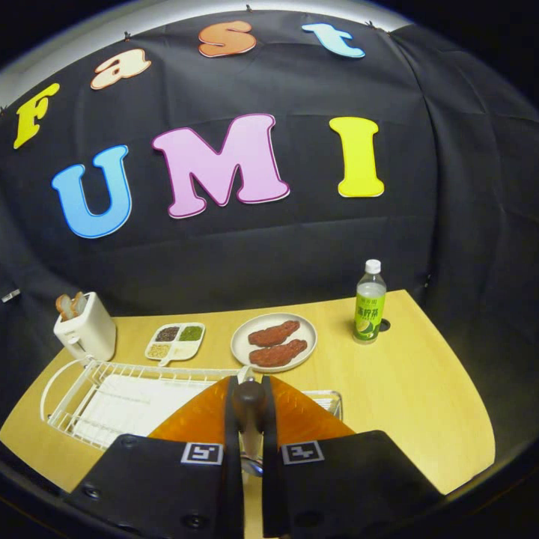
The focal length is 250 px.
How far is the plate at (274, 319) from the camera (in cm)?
56.7
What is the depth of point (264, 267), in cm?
72.8
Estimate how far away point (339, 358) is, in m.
0.462
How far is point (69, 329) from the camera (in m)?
0.476
